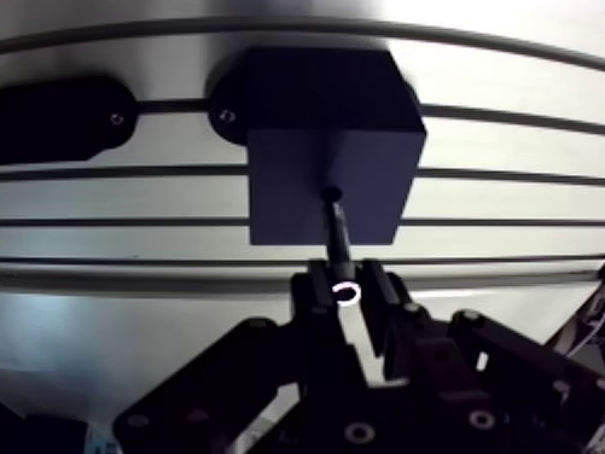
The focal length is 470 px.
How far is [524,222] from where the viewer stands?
0.35 m

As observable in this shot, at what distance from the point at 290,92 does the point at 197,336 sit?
306mm

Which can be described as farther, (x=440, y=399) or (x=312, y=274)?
(x=312, y=274)

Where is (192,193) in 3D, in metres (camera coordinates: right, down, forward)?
(-0.073, -0.022, 0.302)

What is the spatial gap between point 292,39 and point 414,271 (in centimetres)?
23.6

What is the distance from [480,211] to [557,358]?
233 mm

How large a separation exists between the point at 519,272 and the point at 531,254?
0.099 feet

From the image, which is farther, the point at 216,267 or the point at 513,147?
the point at 216,267

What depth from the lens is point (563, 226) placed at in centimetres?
35.6

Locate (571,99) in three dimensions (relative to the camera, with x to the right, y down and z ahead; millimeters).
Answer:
(175, -81, 254)

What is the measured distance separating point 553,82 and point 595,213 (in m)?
0.16

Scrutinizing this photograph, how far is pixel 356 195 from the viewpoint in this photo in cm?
21.1

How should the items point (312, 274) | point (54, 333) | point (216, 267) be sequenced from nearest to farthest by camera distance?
point (312, 274) < point (216, 267) < point (54, 333)

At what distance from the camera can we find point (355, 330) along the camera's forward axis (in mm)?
446

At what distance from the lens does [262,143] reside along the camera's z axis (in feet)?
0.60

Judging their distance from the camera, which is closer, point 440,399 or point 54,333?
point 440,399

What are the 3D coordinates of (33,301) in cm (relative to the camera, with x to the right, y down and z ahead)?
(-24.7, 6.9, 37.2)

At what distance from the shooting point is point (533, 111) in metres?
0.26

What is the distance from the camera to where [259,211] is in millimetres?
214

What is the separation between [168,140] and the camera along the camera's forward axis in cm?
26.6

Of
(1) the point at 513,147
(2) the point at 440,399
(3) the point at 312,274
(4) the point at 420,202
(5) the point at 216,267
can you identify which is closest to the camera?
(2) the point at 440,399

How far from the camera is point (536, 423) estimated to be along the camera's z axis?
0.10 metres

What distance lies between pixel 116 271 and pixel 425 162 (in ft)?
0.85
